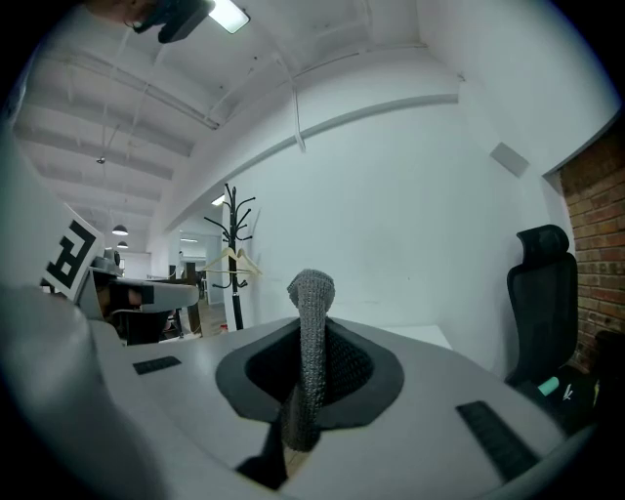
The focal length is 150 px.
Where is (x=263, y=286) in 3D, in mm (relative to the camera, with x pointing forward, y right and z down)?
(1109, -389, 313)

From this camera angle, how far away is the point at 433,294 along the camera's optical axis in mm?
608

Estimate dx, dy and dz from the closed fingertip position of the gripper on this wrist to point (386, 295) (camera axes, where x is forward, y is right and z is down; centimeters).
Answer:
(61.0, 39.8, 20.5)

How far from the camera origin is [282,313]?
39.54 inches

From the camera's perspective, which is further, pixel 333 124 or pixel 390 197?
pixel 333 124

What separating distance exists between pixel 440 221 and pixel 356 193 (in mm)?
490

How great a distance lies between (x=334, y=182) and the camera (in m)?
0.907

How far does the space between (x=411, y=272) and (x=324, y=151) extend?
3.171 feet

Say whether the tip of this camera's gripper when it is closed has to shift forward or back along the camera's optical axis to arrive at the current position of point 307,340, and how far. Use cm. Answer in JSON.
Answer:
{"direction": "back", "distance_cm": 2.1}

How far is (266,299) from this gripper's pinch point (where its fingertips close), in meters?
1.101

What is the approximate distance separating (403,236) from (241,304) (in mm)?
1367

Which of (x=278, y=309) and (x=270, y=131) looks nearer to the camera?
(x=278, y=309)

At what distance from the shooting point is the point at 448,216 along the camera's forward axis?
59.8 cm

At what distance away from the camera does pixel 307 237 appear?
962mm

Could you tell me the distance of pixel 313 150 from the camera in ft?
3.283

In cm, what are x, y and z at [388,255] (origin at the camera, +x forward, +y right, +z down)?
(73.2, 40.0, 4.5)

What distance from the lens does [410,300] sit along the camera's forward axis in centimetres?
65.7

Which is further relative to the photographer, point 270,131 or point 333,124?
point 270,131

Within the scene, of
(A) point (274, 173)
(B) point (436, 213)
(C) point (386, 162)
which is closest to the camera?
(B) point (436, 213)

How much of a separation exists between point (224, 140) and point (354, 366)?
8.480 ft

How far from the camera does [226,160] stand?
4.931 ft

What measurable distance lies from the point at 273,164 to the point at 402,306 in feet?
4.608

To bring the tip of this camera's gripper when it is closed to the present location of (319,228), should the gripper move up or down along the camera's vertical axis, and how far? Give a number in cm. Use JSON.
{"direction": "up", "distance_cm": 17.3}

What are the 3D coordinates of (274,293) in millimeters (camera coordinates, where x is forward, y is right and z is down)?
(1049, -280, 345)

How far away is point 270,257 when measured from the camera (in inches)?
43.19

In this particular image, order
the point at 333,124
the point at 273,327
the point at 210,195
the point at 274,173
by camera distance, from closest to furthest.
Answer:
the point at 273,327 → the point at 333,124 → the point at 274,173 → the point at 210,195

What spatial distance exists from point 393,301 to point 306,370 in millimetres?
783
